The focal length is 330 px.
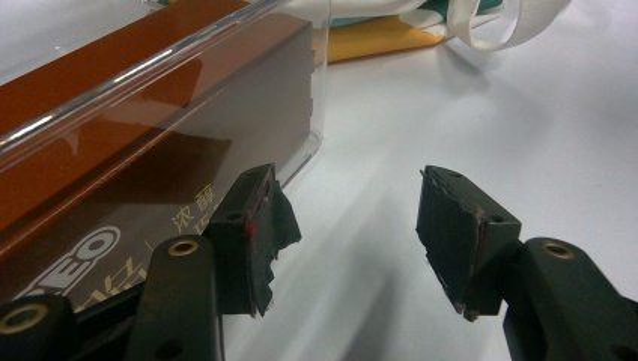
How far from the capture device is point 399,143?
162 mm

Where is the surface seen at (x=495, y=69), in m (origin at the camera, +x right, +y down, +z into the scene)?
(0.113, -0.070, 0.205)

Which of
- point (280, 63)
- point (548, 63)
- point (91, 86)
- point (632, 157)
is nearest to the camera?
point (91, 86)

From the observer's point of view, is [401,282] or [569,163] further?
[569,163]

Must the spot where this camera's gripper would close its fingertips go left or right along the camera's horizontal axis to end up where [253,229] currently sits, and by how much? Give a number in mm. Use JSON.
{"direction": "left", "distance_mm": 24}

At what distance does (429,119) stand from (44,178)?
0.530 ft

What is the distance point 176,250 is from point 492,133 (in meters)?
0.164

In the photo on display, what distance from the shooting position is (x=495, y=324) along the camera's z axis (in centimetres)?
10.9

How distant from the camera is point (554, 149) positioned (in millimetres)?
162

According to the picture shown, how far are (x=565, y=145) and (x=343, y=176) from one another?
0.116 m

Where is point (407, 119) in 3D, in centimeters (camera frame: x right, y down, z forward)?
(4.8, -3.2, 17.4)

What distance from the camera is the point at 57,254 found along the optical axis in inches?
2.54

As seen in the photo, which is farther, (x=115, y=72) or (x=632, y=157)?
(x=632, y=157)

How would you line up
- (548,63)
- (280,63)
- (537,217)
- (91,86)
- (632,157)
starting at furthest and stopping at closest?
(548,63)
(632,157)
(537,217)
(280,63)
(91,86)

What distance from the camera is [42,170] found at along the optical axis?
66 mm

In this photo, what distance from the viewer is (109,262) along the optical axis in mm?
76

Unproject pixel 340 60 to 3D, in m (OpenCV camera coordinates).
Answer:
(0.015, -0.075, 0.205)

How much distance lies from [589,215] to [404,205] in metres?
0.079

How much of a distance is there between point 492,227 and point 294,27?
0.083 meters

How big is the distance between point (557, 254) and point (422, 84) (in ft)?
0.491

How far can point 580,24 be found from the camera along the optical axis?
0.808ft

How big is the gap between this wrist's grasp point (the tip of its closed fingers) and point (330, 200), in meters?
0.028

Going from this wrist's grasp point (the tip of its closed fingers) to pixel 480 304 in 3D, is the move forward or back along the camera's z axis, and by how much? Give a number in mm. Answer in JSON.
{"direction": "back", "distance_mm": 39}

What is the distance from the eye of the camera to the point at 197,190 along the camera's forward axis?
94mm

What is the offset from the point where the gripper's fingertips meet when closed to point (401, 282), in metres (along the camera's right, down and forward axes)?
(0.020, 0.030, 0.006)

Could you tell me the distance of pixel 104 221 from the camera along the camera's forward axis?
0.071 meters

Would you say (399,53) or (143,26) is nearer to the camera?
(143,26)
